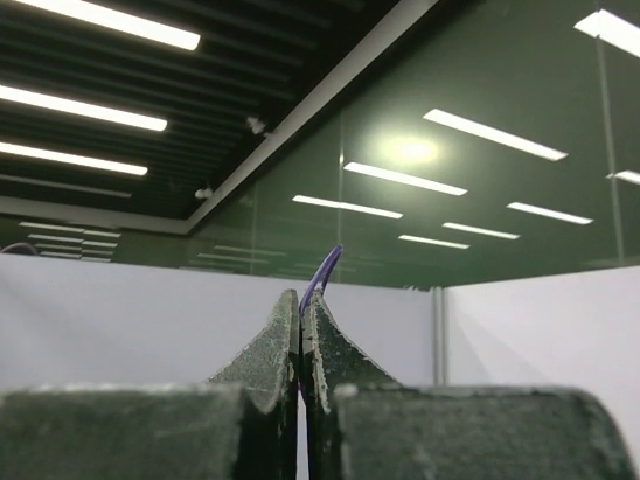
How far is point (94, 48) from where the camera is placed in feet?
6.782

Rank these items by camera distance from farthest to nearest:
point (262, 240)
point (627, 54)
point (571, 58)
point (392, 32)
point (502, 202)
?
point (262, 240) → point (392, 32) → point (502, 202) → point (571, 58) → point (627, 54)

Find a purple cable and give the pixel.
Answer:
[326,264]

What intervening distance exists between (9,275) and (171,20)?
1.512 metres

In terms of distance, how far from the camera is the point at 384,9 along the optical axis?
6.099 ft

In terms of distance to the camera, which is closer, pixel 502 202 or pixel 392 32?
pixel 502 202

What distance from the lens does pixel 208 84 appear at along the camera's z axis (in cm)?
233.9

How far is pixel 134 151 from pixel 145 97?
69.9 centimetres

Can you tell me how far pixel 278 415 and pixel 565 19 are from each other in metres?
1.492

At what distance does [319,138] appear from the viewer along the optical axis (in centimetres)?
240.5

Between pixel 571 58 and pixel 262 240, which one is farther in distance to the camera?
pixel 262 240

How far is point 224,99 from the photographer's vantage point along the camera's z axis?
2.475 meters

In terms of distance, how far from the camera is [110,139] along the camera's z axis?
2929 millimetres

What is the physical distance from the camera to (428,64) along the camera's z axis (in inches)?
67.46

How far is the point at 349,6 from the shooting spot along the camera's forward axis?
1.831 m

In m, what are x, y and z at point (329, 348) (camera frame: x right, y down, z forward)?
(0.002, 0.023, 0.096)

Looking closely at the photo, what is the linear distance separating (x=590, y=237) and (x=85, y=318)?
114.0cm

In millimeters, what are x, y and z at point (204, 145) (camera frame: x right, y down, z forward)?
(-751, -616, 2965)
